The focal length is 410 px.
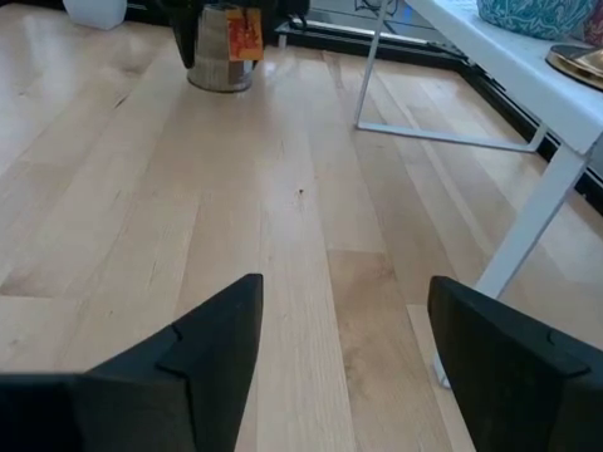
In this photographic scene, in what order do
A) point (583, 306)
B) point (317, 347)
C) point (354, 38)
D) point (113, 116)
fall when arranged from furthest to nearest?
1. point (354, 38)
2. point (113, 116)
3. point (583, 306)
4. point (317, 347)

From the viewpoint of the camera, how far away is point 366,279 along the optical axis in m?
0.27

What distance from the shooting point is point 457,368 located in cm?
8.9

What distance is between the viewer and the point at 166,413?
0.05 metres

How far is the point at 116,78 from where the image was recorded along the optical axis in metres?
0.45

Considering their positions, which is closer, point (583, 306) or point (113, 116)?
point (583, 306)

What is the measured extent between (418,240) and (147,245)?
0.642 ft

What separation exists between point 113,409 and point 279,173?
1.055 ft

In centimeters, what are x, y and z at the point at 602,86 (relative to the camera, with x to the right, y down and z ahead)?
(11.3, -5.2, 14.8)

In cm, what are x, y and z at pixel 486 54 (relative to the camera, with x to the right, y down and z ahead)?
(8.8, -8.2, 19.1)

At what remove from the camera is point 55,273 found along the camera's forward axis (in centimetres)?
23.7

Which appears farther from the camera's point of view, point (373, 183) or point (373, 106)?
point (373, 106)

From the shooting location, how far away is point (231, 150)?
0.37 metres

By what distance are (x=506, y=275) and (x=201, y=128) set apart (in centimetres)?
31.5

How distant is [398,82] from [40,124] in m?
0.46

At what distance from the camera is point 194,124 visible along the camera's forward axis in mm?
401

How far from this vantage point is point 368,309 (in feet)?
0.82

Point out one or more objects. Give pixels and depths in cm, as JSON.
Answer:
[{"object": "small metal tin", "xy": [220, 57], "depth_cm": 45.2}]
